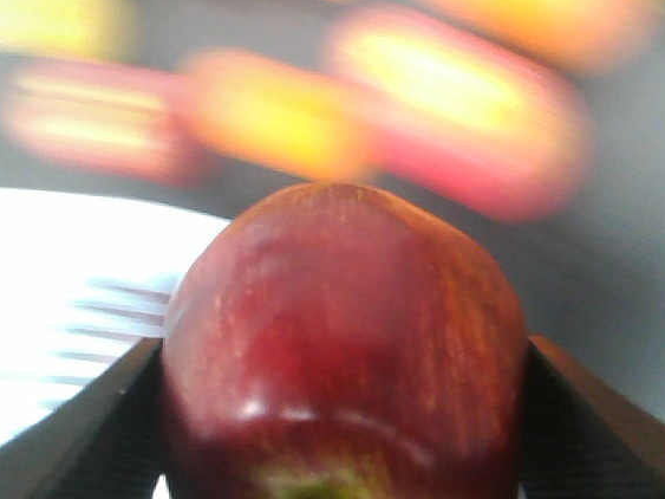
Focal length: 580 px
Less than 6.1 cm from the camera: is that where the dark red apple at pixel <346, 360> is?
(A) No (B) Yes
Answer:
A
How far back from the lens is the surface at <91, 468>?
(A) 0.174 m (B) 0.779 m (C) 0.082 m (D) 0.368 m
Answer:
C
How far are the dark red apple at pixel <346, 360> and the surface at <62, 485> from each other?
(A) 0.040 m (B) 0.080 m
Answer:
A
